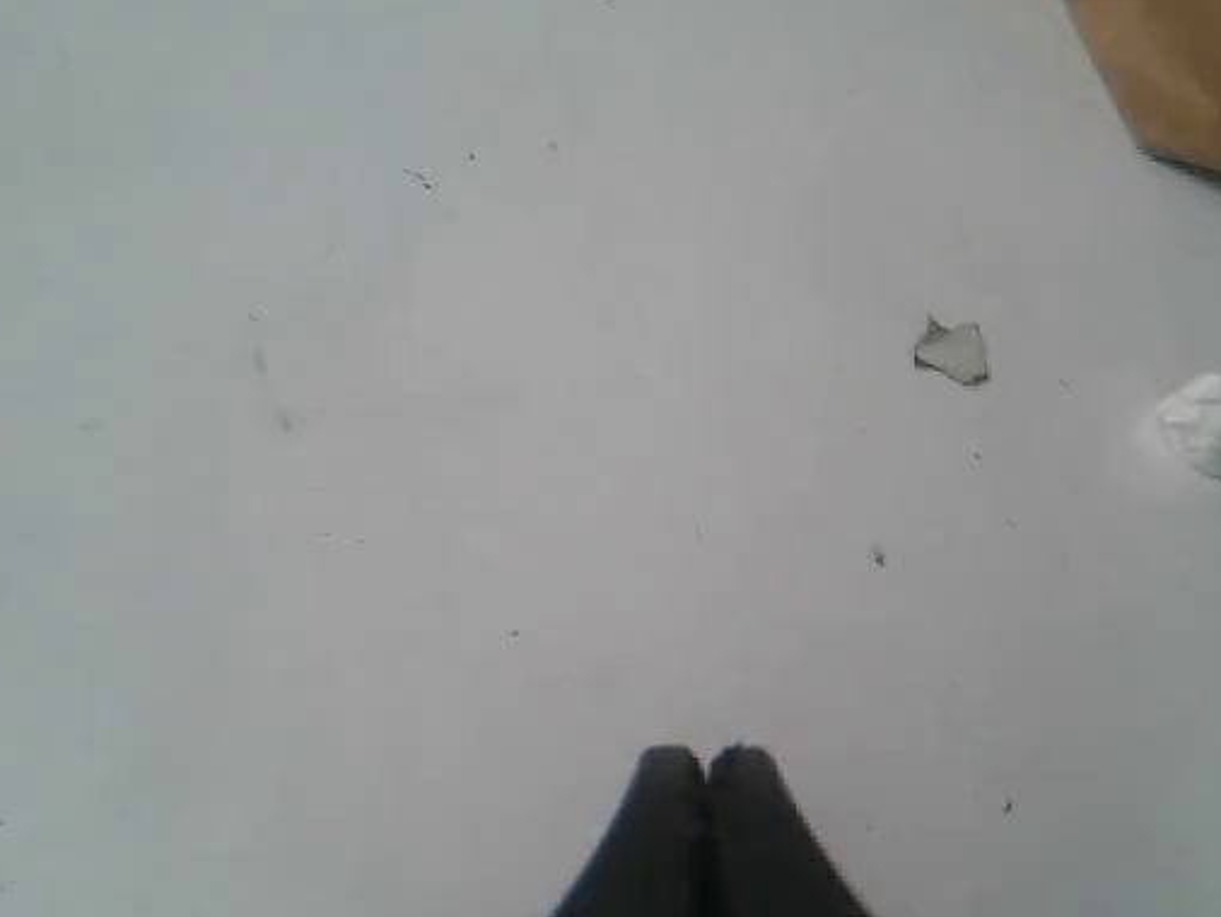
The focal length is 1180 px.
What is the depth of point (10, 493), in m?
0.225
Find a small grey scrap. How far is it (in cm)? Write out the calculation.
Position in the image: (956, 353)
Edges: (916, 344), (987, 357)
Span in the image = √((987 - 916)² + (357 - 344)²) = 72 px
Actual span ≈ 1.9 cm
Depth = focal length · actual span / span in the image = 1180 · 1.9 / 72 = 31.1 cm
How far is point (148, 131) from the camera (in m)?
0.282
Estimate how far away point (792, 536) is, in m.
0.258
